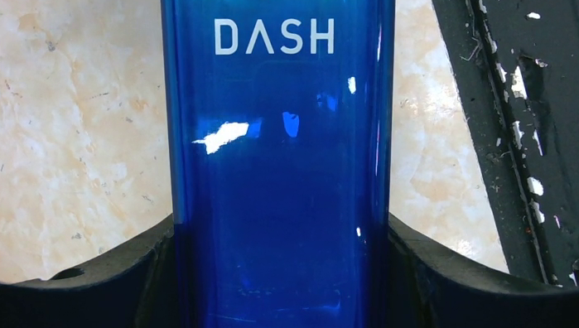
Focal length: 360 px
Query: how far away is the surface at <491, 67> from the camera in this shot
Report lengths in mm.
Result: 206
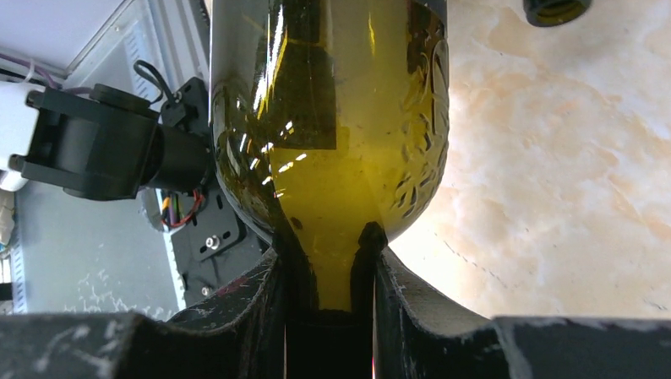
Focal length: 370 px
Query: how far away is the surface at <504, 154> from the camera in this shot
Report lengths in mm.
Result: 245
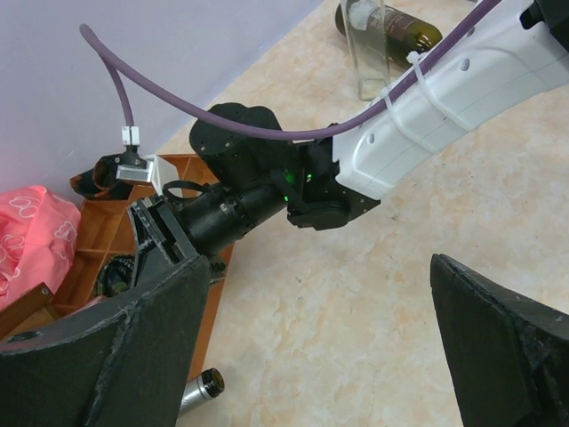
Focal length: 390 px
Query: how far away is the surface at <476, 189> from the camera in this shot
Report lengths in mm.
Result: 499
